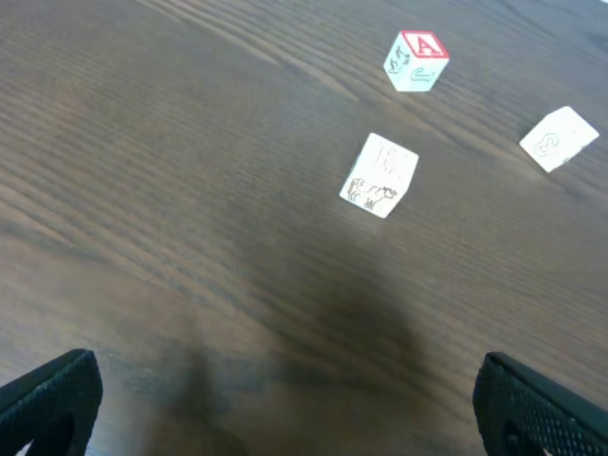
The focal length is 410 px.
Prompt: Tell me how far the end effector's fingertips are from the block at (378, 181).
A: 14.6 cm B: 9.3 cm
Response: A

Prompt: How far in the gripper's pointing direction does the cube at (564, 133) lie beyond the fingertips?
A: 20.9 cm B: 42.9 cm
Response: A

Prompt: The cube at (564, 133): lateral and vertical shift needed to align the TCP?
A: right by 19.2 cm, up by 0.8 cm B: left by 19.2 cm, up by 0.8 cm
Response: A

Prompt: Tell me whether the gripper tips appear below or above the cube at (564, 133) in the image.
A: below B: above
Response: A

